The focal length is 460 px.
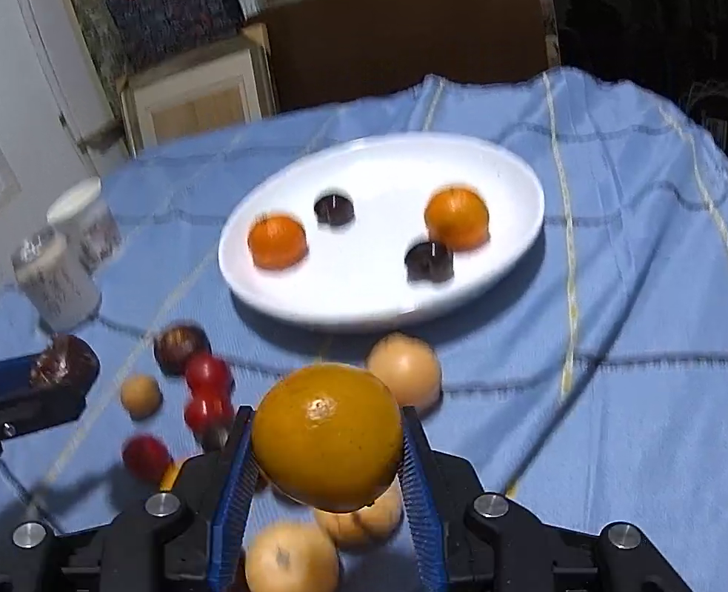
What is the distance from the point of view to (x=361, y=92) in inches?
51.81

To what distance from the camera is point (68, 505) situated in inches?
9.23

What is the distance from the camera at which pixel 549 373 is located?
229 millimetres

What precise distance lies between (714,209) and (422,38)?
1106 mm

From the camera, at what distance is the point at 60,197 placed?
1.33 m

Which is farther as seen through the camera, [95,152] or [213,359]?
[95,152]

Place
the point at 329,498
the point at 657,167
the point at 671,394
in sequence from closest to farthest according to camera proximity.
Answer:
the point at 329,498 < the point at 671,394 < the point at 657,167

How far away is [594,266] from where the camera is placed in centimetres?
27.6

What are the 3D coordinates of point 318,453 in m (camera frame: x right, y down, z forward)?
(-0.010, 0.035, 0.096)

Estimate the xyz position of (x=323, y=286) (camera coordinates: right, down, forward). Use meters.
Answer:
(-0.030, -0.007, 0.338)

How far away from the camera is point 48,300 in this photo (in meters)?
0.35

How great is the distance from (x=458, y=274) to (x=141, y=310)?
0.28 m

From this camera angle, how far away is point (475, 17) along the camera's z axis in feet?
3.57

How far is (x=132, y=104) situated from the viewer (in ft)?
4.76

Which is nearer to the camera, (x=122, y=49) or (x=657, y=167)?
(x=657, y=167)

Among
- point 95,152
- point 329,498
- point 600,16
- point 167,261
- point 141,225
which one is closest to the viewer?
point 329,498

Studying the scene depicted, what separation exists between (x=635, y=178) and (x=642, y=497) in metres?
0.29

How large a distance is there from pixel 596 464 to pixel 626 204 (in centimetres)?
23.5

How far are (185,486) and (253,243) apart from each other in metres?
0.29

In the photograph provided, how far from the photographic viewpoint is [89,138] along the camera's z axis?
140.9 centimetres

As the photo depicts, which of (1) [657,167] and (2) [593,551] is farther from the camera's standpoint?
(1) [657,167]

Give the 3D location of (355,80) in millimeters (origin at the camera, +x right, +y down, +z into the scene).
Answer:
(-16, -663, 1295)

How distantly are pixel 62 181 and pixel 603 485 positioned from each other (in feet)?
5.67
